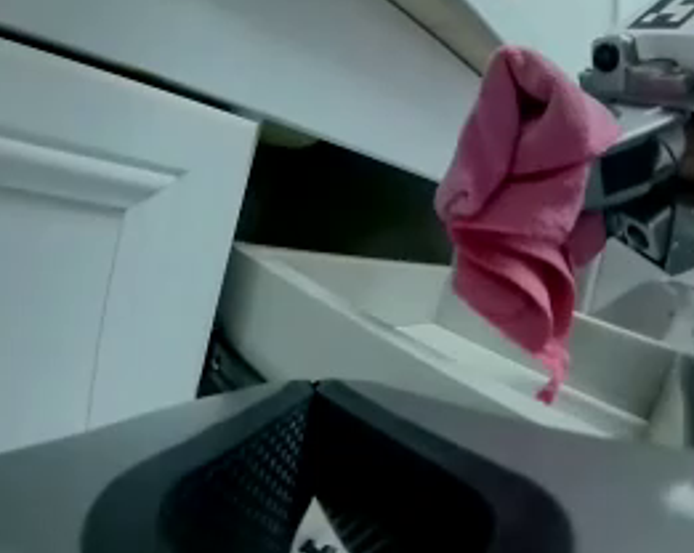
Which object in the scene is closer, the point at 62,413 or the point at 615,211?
the point at 62,413

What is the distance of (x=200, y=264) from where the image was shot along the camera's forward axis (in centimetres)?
17.4

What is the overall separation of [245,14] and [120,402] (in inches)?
7.24

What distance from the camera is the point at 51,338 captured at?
0.446 feet

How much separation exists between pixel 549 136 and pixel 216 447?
0.467ft

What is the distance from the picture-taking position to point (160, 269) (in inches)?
6.31

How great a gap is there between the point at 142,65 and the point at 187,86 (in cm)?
2.1

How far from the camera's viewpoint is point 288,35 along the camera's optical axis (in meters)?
0.160

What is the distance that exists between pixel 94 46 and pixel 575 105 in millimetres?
175

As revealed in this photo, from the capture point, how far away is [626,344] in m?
0.293

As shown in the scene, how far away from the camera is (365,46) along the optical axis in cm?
19.4

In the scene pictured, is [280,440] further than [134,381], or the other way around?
[134,381]

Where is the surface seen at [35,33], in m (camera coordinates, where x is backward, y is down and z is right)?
(-0.092, -0.076, -0.103)

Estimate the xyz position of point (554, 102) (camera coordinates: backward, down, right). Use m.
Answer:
(-0.130, -0.059, 0.077)

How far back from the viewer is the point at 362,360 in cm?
15.7

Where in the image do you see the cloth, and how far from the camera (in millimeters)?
[522,198], 147 millimeters

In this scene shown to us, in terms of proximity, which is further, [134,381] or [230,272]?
[230,272]

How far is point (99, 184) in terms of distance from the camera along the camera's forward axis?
126mm
